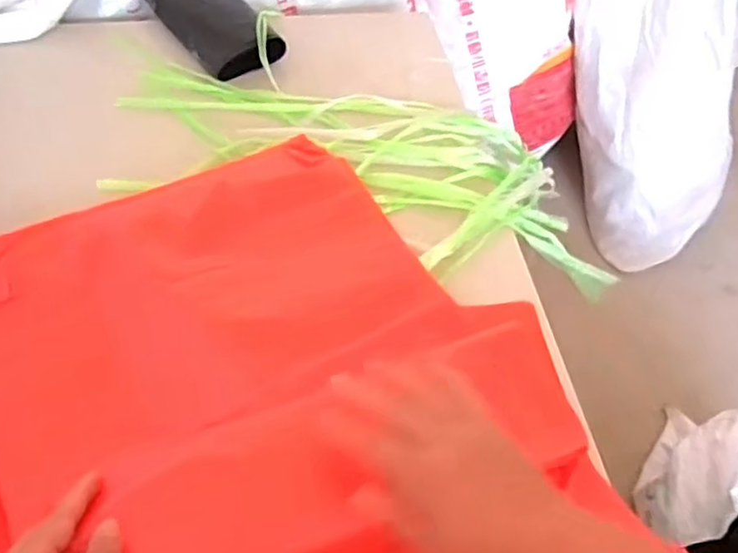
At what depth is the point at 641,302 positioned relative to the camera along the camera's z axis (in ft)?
3.573

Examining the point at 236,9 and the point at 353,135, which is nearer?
the point at 353,135

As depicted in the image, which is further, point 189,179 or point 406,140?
point 406,140

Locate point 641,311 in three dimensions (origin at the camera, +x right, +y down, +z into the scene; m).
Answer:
(0.419, 0.052, 1.083)

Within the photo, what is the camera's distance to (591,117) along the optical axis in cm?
111.6

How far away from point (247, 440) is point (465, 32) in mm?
785

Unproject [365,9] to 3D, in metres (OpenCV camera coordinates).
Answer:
(-0.007, -0.357, 0.867)

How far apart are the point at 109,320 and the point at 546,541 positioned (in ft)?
1.139

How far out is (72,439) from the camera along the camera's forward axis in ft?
1.493

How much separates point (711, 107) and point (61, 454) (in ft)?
3.286

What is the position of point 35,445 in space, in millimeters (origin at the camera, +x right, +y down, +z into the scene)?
(-236, 119, 448)

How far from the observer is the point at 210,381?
49.5cm

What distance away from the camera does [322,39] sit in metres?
0.880

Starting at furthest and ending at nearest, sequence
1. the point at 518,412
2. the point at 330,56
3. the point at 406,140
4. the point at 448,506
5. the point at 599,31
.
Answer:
1. the point at 599,31
2. the point at 330,56
3. the point at 406,140
4. the point at 518,412
5. the point at 448,506

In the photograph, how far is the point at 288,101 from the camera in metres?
0.695

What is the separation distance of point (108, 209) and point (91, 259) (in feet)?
0.173

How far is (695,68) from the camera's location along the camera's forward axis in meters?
1.008

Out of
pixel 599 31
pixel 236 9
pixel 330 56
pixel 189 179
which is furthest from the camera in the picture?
pixel 599 31

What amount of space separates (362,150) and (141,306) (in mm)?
271

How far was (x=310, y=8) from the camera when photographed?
2.769ft

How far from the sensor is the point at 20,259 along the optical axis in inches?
20.32

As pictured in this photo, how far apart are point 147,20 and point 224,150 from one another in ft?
0.877
